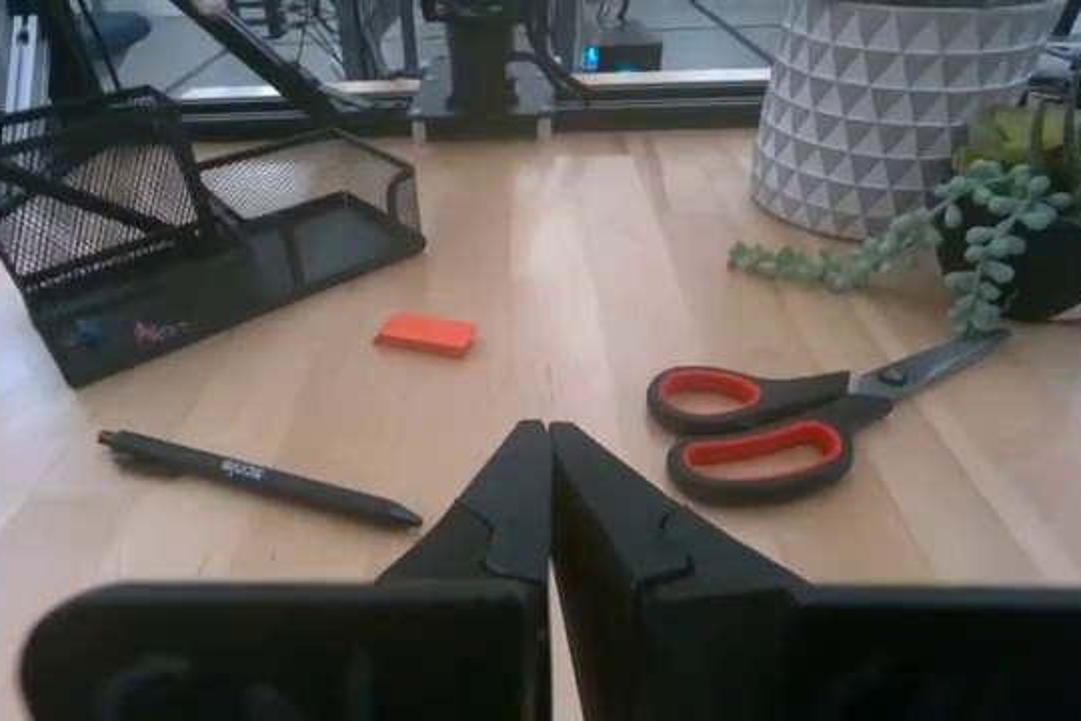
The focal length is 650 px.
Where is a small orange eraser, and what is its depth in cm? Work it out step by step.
Pixel: (413, 331)
Edge pixels: (383, 326), (472, 341)
Size in pixels = sqrt((472 - 383)^2 + (341 - 326)^2) = 90 px
Actual size: about 4.7 cm
Depth = focal length * actual size / size in pixels = 650 * 4.7 / 90 = 33.9 cm
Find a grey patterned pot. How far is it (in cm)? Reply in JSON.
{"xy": [889, 71], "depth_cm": 33.1}
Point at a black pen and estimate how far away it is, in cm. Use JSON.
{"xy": [151, 453], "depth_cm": 26.0}
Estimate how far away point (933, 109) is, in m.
0.333
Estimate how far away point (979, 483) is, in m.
0.238
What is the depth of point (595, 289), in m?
0.359
